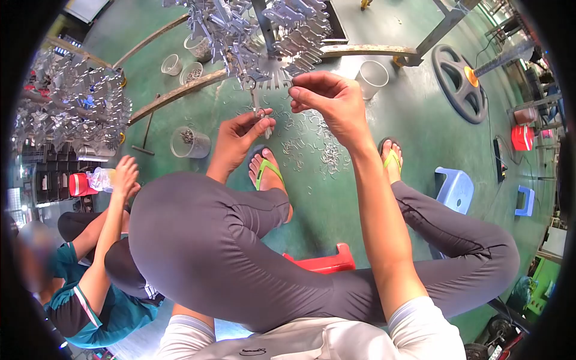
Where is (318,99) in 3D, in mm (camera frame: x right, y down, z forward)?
(38, -106, 232)

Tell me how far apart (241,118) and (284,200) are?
271 millimetres

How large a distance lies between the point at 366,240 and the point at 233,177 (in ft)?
1.60

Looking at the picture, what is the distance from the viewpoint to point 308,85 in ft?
0.80

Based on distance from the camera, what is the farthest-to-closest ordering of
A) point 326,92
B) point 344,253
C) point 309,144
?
point 309,144 → point 344,253 → point 326,92

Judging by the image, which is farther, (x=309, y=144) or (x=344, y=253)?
(x=309, y=144)

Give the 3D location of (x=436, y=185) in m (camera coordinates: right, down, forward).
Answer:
(0.626, 0.030, 0.609)

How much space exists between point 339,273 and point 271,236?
31.8 cm

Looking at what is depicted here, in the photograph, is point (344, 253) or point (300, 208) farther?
point (300, 208)

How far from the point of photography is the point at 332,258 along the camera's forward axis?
54.5 cm

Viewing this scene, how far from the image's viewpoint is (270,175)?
592 mm

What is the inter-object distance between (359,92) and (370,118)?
0.45m

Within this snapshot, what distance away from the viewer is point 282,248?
2.134ft

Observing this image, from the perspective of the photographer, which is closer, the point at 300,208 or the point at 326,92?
the point at 326,92

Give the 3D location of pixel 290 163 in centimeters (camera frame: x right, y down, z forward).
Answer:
(-0.3, -5.0, 63.8)

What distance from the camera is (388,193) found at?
0.26 m

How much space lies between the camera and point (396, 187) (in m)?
0.51

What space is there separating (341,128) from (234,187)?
0.49 meters

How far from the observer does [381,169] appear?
260mm

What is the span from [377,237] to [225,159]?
0.30 metres

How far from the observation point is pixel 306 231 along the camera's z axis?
0.64 metres

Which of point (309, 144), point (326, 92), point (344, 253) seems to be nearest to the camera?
point (326, 92)

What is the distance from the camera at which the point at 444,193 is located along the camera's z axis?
495 mm
